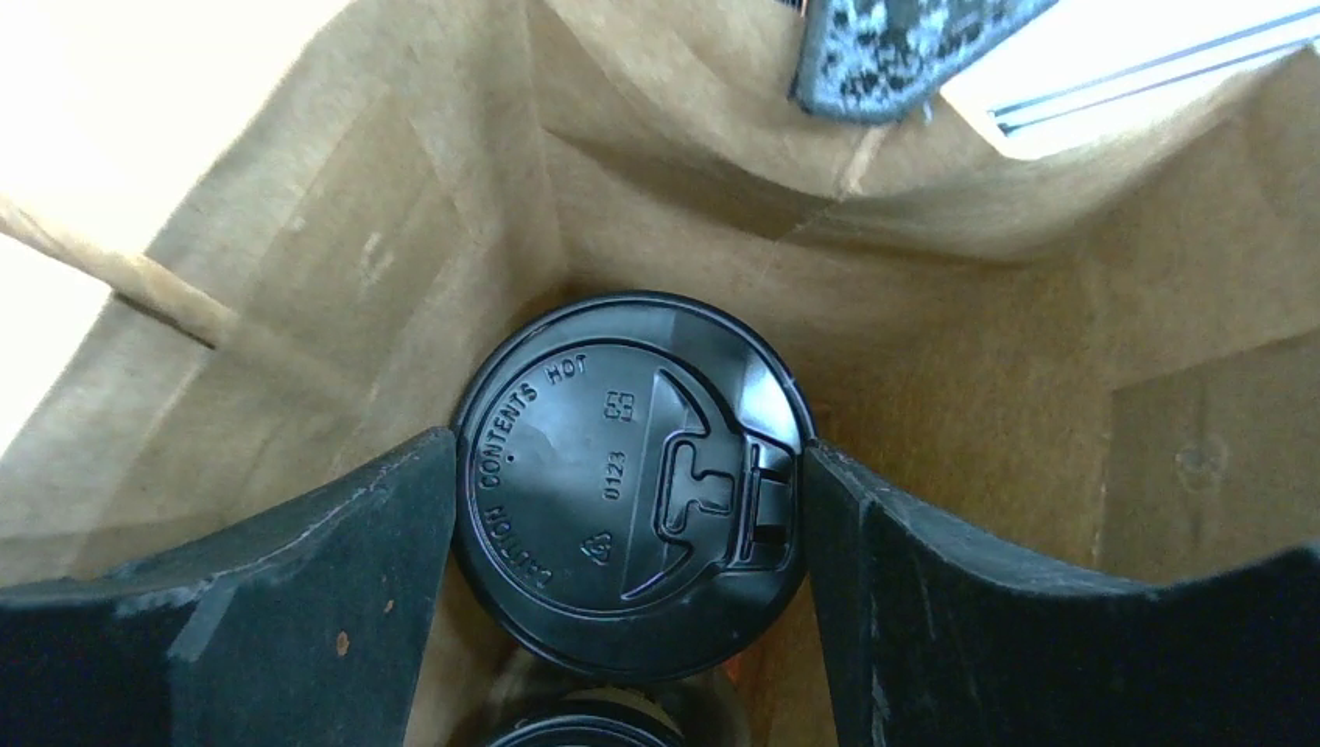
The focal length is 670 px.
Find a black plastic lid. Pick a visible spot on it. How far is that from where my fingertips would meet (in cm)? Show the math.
Where the fingertips would meet: pixel (626, 450), depth ≈ 14.9 cm
Black plastic lid: pixel (634, 428), depth ≈ 14.7 cm
Forward = object depth − fingertip depth = 14.7 − 14.9 = -0.2 cm
Right of the fingertips ≈ 0.2 cm
Down from the fingertips ≈ -0.5 cm
Total distance = √(forward² + right² + down²) = √((-0.2)² + 0.2² + (-0.5)²) = 0.6 cm
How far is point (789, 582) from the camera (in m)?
0.141
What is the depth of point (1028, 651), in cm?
5.5
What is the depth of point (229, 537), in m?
0.088
